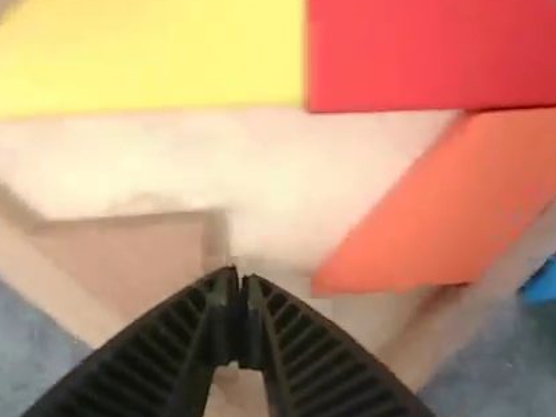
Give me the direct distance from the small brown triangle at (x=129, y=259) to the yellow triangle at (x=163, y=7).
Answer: 4.7cm
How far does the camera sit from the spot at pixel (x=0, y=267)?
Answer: 11.3cm
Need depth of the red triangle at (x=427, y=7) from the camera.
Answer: 11.0cm
